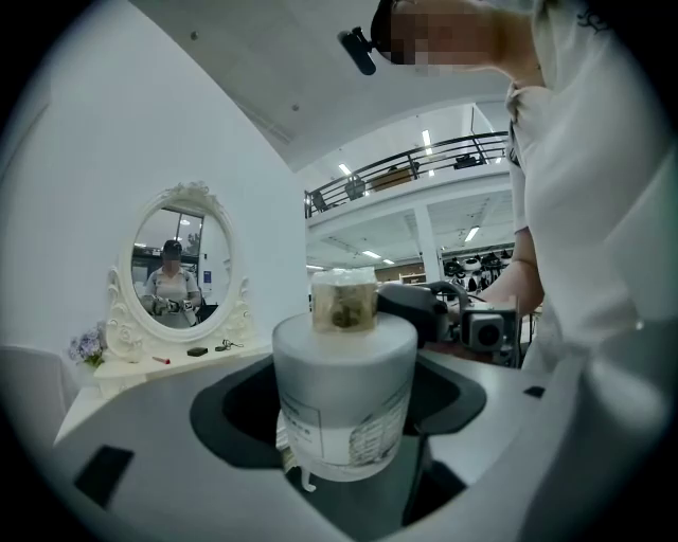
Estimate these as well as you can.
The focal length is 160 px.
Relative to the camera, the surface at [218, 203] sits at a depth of 63cm.
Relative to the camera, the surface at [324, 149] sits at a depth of 409cm.
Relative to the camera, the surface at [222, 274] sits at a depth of 68cm.
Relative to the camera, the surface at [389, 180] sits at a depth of 299cm.
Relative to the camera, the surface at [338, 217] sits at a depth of 331cm.
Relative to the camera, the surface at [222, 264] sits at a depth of 69cm.
